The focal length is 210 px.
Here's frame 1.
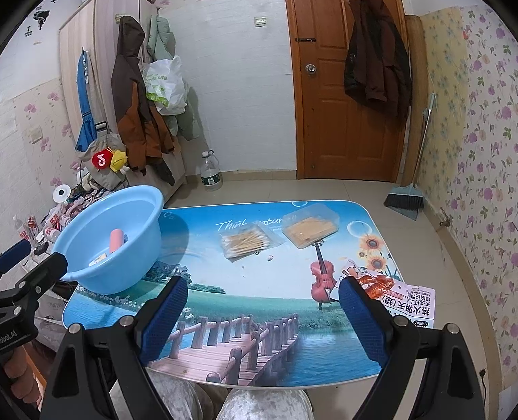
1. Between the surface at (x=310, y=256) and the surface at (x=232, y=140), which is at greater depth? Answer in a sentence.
Measured from the camera, the farther of the surface at (x=310, y=256) and the surface at (x=232, y=140) is the surface at (x=232, y=140).
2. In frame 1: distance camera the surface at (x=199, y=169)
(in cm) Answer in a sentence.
The photo places the surface at (x=199, y=169) at a depth of 179.9 centimeters.
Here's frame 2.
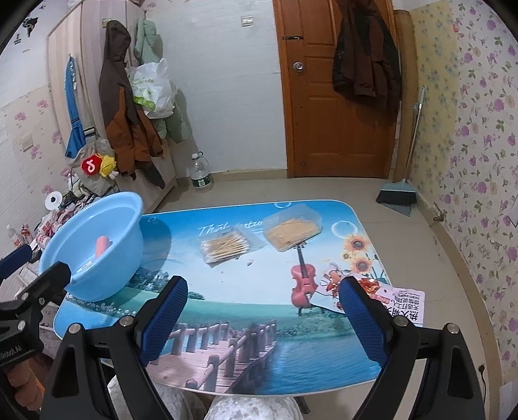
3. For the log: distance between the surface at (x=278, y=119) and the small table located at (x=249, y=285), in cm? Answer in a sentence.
Between the surface at (x=278, y=119) and the small table located at (x=249, y=285), the distance is 142.1 centimeters.
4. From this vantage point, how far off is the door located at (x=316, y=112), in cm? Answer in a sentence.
Judging by eye, the door located at (x=316, y=112) is 136.3 centimeters from the camera.
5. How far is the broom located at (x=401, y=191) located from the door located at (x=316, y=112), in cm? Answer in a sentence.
The actual distance between the broom located at (x=401, y=191) and the door located at (x=316, y=112) is close to 83.1 centimeters.
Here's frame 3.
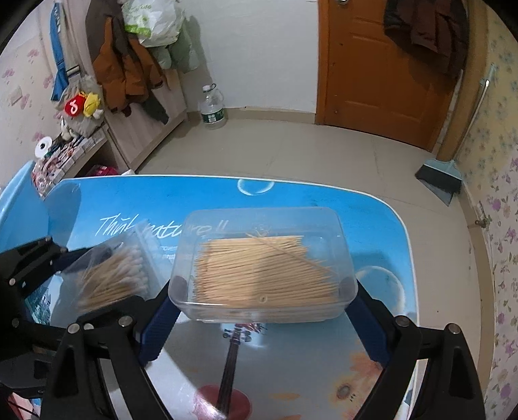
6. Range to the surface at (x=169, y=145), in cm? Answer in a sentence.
The range from the camera to the surface at (x=169, y=145) is 133.4 centimeters.
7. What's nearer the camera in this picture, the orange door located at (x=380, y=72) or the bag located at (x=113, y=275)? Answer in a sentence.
Depth-wise, of the orange door located at (x=380, y=72) and the bag located at (x=113, y=275), the nearer is the bag.
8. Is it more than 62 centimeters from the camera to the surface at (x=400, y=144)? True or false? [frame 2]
true
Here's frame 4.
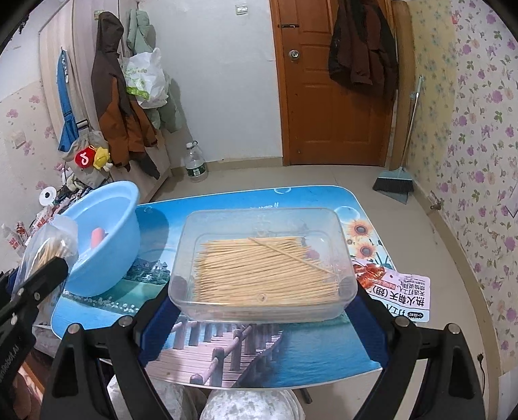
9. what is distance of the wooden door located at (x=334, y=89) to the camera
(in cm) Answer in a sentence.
The wooden door located at (x=334, y=89) sits 124.4 centimeters from the camera.
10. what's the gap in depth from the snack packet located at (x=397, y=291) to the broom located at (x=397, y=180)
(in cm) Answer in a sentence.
Relative to the camera, the broom located at (x=397, y=180) is deeper than the snack packet located at (x=397, y=291) by 98.0 centimeters.
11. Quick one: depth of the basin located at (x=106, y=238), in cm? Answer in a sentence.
Along the camera's viewing axis, the basin located at (x=106, y=238) is 20.8 centimeters out.
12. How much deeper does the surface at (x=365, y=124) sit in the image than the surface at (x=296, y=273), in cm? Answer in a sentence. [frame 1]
The surface at (x=365, y=124) is more remote from the camera than the surface at (x=296, y=273) by 104.7 centimeters.
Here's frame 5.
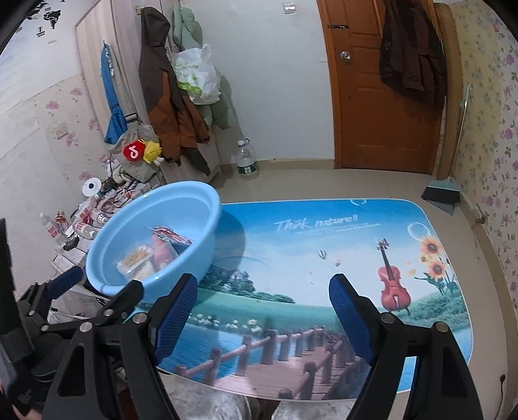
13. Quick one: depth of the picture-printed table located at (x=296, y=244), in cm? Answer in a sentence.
The picture-printed table located at (x=296, y=244) is at a depth of 33.2 centimeters.
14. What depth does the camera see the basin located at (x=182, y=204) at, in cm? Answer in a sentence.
The distance between the lens and the basin located at (x=182, y=204) is 38.9 centimeters.
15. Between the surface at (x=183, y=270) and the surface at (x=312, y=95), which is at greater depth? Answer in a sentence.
Of the surface at (x=183, y=270) and the surface at (x=312, y=95), the one with the larger depth is the surface at (x=312, y=95).
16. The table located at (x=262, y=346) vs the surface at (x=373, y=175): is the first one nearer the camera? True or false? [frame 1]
true
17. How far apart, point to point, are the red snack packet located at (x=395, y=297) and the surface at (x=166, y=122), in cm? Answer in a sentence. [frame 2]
The direct distance between the red snack packet located at (x=395, y=297) and the surface at (x=166, y=122) works out to 148.4 centimeters.
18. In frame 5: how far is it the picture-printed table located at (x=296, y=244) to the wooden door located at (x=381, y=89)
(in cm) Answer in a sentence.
The picture-printed table located at (x=296, y=244) and the wooden door located at (x=381, y=89) sit about 141.0 centimeters from each other.
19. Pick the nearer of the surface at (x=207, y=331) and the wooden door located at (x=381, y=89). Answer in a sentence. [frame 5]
Between the surface at (x=207, y=331) and the wooden door located at (x=381, y=89), the one that comes first in depth is the surface at (x=207, y=331).
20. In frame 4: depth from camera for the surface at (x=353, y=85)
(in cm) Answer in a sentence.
The estimated depth of the surface at (x=353, y=85) from the camera is 112.0 centimeters.
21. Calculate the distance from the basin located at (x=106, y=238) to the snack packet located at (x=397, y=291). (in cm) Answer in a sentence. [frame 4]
From the basin located at (x=106, y=238) to the snack packet located at (x=397, y=291) it is 37.7 centimeters.
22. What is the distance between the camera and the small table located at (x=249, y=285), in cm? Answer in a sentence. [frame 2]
Looking through the camera, the small table located at (x=249, y=285) is about 27.7 centimeters away.
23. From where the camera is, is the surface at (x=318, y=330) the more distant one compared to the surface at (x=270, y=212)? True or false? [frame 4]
true
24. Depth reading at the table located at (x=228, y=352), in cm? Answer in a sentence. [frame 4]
The table located at (x=228, y=352) appears at a camera distance of 18.4 centimeters.
